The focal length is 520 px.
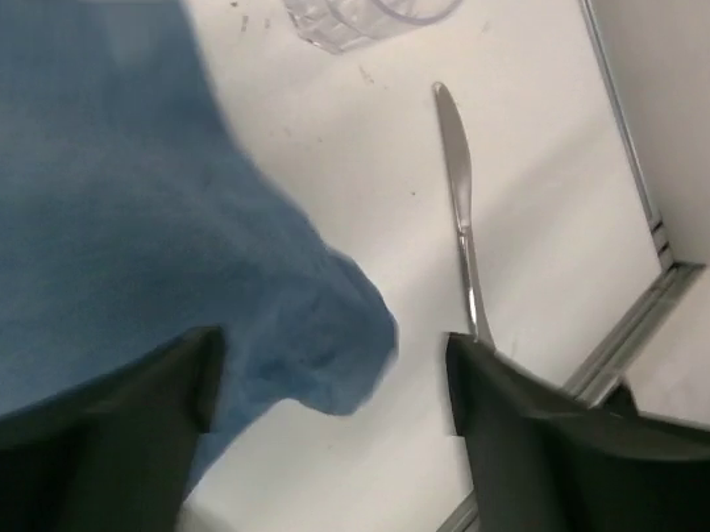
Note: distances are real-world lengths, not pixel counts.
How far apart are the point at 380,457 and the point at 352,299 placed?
4.97 inches

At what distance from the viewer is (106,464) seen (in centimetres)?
8.7

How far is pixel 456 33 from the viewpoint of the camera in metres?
0.39

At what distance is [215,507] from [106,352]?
0.409 ft

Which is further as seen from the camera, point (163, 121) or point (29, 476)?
point (163, 121)

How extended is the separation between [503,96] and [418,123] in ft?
0.30

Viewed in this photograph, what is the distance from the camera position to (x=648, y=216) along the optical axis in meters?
0.55

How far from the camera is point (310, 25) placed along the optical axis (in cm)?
33.3

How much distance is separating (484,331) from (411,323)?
75mm

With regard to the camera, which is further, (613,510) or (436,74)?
(436,74)

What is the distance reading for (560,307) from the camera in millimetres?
480

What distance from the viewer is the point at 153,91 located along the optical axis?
0.926 ft

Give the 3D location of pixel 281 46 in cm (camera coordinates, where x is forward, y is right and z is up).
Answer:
(32.4, -4.6, 13.6)

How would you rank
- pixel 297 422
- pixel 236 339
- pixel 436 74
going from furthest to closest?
pixel 436 74 > pixel 297 422 > pixel 236 339

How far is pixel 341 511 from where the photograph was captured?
37.3 cm

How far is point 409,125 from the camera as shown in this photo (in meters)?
0.38

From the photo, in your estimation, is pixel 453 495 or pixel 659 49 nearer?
pixel 453 495

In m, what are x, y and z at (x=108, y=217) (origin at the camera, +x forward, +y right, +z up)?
(0.273, -0.131, 0.025)

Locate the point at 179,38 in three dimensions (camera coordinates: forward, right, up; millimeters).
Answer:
(290, -97, 126)

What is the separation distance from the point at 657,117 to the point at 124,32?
50.6 cm

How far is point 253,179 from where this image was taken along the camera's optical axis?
318 mm

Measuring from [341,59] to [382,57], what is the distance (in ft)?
0.11

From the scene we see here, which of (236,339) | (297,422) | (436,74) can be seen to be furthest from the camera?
(436,74)
